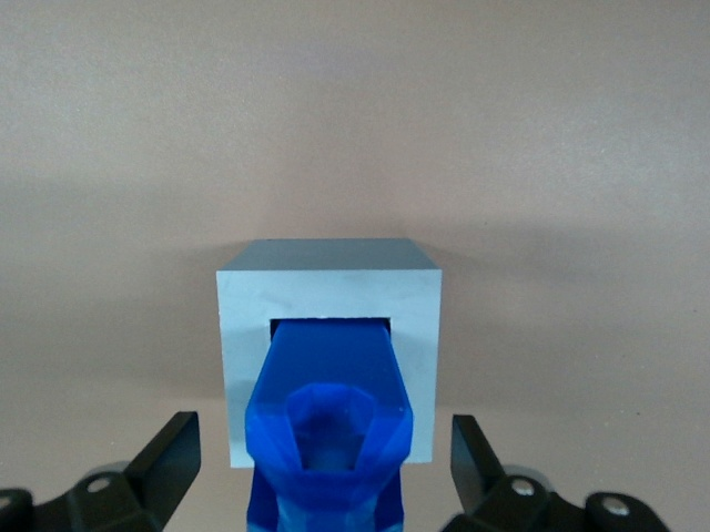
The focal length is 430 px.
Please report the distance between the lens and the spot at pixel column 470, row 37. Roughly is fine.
About 23 cm
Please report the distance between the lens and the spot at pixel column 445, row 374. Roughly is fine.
About 27 cm
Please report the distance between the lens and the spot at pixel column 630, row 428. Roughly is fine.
About 29 cm
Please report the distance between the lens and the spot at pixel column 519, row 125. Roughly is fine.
About 24 cm
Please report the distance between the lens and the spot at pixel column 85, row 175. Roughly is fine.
About 23 cm
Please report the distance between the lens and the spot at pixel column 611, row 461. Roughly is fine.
About 29 cm
